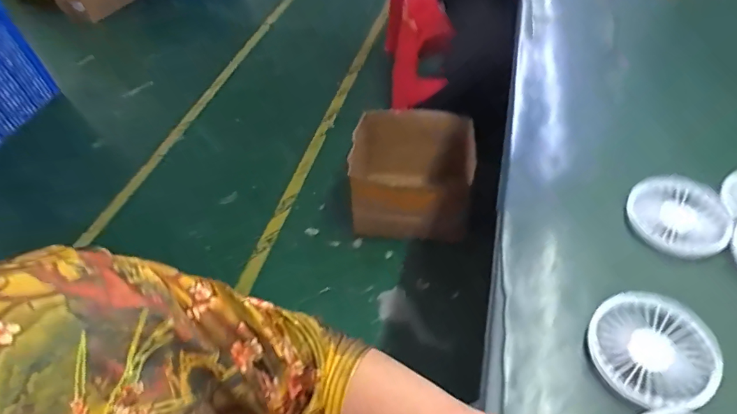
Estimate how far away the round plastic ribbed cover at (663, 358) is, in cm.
34.2
